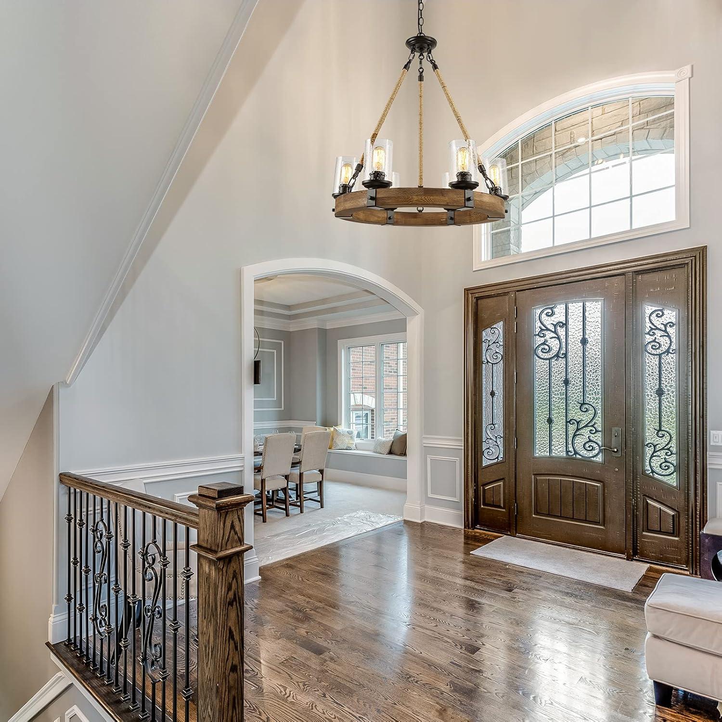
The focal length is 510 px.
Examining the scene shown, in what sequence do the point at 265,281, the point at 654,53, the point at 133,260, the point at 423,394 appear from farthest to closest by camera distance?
the point at 265,281 → the point at 423,394 → the point at 654,53 → the point at 133,260

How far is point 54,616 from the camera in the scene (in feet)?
9.89

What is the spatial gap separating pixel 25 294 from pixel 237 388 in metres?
1.93

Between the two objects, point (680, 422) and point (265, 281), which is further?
point (265, 281)

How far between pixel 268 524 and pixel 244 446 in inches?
75.7

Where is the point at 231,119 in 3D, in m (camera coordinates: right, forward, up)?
(-0.98, 3.87, 1.83)

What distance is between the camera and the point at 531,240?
4.96m

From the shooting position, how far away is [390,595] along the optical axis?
3518 mm

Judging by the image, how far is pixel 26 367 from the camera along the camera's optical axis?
104 inches

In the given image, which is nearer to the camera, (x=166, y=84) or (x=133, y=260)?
(x=166, y=84)

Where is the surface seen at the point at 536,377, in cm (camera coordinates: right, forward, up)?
(163, 477, -15)

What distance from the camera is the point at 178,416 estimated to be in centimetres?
357

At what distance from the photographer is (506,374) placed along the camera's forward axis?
4.96 meters

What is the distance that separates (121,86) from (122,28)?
0.17 m

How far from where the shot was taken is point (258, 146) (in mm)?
4074

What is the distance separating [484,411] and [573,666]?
8.94 ft

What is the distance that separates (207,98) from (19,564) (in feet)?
11.3

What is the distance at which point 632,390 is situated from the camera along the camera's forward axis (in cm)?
419

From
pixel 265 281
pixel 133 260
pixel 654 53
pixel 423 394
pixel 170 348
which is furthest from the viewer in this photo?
pixel 265 281

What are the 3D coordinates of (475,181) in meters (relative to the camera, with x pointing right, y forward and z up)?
(0.57, 2.57, 0.90)

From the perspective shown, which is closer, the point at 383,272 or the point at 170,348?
the point at 170,348

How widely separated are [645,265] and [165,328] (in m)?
3.74

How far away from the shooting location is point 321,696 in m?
2.37
